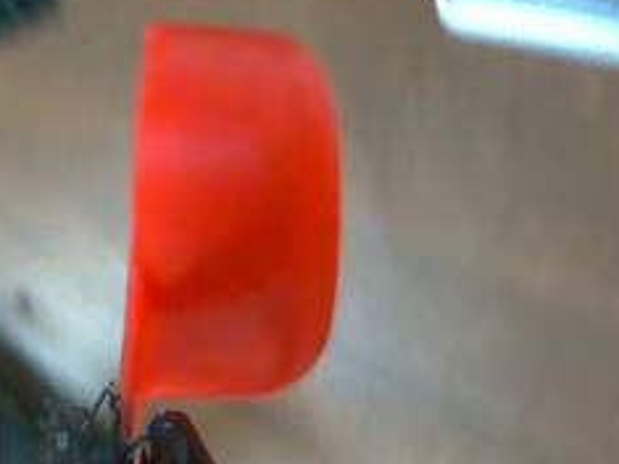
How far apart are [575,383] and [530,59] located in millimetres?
99

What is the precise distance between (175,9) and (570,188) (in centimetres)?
22.7

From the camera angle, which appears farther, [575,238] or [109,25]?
[109,25]

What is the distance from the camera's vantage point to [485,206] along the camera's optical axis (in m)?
0.288

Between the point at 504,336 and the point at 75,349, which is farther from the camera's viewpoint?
the point at 75,349

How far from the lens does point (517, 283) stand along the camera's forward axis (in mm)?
278

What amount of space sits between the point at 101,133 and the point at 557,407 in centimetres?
27.3

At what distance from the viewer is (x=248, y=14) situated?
0.379 m

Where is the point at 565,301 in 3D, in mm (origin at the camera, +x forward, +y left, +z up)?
(267, -71, -19)

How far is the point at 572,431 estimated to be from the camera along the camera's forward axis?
26.1cm

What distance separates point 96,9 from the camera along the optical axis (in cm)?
47.1

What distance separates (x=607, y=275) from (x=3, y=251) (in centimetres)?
35.7

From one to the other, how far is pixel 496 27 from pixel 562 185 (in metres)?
0.059

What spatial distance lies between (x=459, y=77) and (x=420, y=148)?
1.08 inches

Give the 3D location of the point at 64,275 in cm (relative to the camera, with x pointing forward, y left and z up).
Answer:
(44.8, 13.1, -2.4)

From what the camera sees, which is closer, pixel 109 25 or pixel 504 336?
pixel 504 336

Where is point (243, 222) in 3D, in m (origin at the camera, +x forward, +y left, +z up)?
(0.094, 0.007, 0.001)

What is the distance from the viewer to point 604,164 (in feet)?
0.869

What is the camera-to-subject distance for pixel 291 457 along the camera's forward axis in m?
0.326

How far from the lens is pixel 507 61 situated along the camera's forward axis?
290 millimetres

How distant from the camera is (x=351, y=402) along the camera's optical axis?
312 mm
